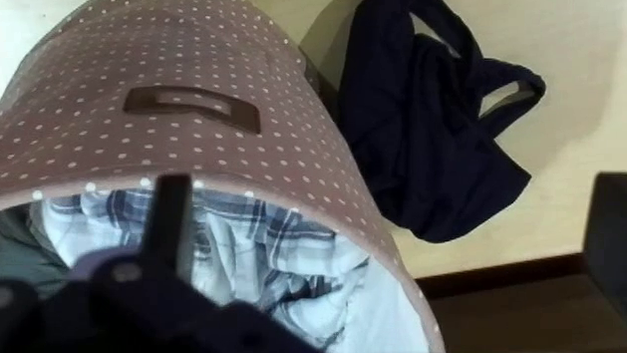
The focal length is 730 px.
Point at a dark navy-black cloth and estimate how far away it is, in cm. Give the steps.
Location: (446, 180)
Edges: (345, 52), (520, 193)
Apparent span = sqrt((520 - 345)^2 + (193 - 52)^2) = 225 px
True span: about 25.3 cm
Distance = focal length * true span / apparent span = 730 * 25.3 / 225 = 82.1 cm
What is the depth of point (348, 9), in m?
0.804
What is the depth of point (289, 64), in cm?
67.9
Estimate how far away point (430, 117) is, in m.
0.760
